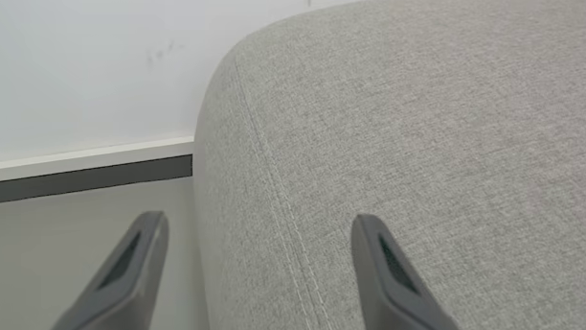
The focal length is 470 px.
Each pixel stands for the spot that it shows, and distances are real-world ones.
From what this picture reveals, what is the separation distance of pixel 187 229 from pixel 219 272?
1.327 ft

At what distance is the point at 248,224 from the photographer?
0.238m

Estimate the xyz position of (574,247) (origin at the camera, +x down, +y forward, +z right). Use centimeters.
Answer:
(3.0, 16.9, 10.0)

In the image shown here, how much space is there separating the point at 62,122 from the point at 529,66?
567 mm

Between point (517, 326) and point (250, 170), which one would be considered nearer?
point (517, 326)

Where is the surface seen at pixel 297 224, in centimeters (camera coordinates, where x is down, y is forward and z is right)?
(2.8, 21.4, 0.2)

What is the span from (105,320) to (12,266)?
0.618 meters

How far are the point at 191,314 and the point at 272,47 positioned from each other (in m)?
0.349

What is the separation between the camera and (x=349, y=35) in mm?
314

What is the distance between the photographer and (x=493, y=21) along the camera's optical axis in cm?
30.4

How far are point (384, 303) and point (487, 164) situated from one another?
143mm

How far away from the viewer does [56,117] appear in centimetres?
61.4

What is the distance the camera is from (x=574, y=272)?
162 millimetres

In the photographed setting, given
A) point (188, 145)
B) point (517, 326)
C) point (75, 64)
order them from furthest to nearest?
point (188, 145)
point (75, 64)
point (517, 326)

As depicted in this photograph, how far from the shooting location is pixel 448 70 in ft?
0.864

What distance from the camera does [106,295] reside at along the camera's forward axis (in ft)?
0.262

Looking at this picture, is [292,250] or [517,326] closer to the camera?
[517,326]

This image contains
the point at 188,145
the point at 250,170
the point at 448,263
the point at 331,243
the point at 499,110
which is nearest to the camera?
the point at 448,263

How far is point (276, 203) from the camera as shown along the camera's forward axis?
0.230 meters

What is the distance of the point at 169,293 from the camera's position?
56.1cm

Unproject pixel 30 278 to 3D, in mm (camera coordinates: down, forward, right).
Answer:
(145, 570, -338)

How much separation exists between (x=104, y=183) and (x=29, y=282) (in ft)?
0.598

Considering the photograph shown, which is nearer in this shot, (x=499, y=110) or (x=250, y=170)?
(x=499, y=110)
